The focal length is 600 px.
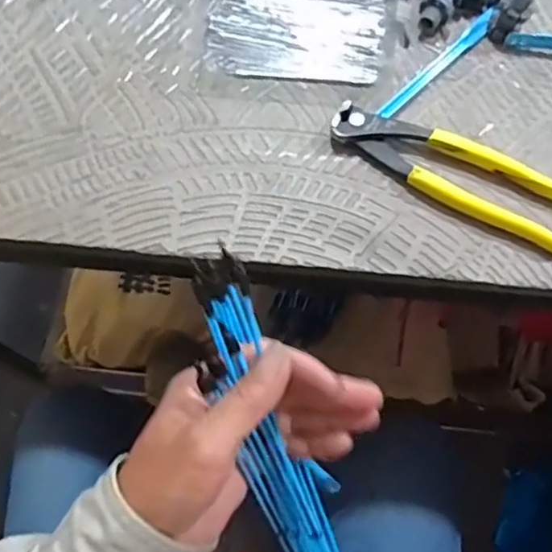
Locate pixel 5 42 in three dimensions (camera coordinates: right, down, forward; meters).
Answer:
(-0.195, -0.168, 0.443)

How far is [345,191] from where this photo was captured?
1.287 feet

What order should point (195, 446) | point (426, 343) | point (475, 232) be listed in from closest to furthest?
point (195, 446) → point (475, 232) → point (426, 343)

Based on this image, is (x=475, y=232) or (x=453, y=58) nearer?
(x=475, y=232)

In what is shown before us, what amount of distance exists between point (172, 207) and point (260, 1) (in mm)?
177

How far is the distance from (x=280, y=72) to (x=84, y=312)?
27.12 inches

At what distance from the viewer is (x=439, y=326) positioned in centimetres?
95.0

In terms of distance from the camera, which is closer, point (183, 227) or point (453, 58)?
point (183, 227)

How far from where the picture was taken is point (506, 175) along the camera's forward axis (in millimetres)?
388

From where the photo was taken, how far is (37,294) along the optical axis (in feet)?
3.949

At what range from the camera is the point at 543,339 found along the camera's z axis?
2.987ft

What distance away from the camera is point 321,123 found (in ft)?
1.353

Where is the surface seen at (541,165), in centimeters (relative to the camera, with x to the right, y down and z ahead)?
(17.6, -7.3, 39.8)

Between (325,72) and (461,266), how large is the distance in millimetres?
170

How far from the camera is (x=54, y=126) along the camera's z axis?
16.37 inches

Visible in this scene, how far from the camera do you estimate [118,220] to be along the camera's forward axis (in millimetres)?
389

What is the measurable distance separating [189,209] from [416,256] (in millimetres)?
148

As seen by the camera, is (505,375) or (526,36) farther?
(505,375)

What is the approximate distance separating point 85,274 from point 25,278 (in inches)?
10.30

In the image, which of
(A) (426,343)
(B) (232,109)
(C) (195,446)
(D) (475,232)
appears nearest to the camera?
(C) (195,446)

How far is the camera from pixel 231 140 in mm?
410

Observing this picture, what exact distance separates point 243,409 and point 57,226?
19.5 centimetres

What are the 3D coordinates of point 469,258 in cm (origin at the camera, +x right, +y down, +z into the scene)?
(12.1, -1.1, 37.3)
